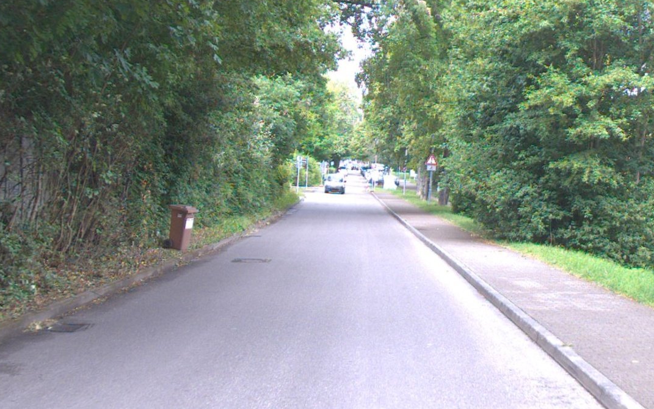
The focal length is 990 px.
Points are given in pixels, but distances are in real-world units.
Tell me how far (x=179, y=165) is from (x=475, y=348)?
43.6ft

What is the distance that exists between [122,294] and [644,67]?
1666 cm

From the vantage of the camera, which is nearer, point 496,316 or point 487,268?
point 496,316

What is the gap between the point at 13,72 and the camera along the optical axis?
1352cm

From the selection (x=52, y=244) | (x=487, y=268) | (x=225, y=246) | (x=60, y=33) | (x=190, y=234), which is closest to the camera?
(x=60, y=33)

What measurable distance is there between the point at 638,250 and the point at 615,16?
6288 mm

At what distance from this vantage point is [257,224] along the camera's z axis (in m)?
35.7

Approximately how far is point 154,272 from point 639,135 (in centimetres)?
1461

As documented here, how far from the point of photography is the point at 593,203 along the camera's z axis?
2635cm

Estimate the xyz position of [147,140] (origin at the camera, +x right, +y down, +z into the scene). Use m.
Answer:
(-3.28, -1.11, 18.54)

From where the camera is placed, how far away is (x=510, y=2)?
85.7 ft

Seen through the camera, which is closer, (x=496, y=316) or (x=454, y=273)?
(x=496, y=316)

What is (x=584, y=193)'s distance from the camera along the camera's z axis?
2781cm

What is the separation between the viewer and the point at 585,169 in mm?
26005

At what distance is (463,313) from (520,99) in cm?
1600

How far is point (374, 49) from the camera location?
47049 millimetres

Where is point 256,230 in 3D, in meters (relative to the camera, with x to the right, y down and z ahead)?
(-2.31, 0.82, 32.94)

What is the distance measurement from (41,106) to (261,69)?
847 centimetres

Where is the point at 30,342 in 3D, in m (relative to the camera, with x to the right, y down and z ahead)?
(-2.92, 1.30, 10.11)

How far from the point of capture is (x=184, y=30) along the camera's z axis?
1522 cm

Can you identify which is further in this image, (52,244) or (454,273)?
(454,273)

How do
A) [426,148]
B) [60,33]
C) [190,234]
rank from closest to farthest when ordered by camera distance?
[60,33], [190,234], [426,148]

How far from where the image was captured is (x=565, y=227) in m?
27.7
